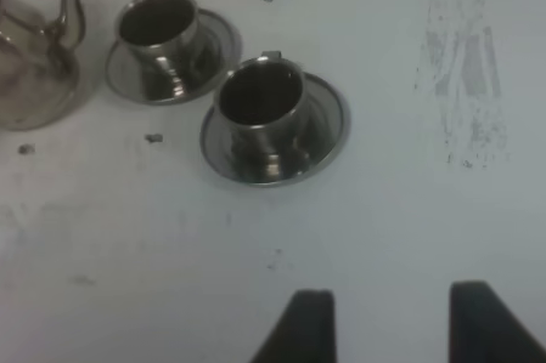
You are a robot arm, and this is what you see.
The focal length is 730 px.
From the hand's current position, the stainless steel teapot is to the left.
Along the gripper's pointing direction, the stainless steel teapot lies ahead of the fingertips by 36 centimetres.
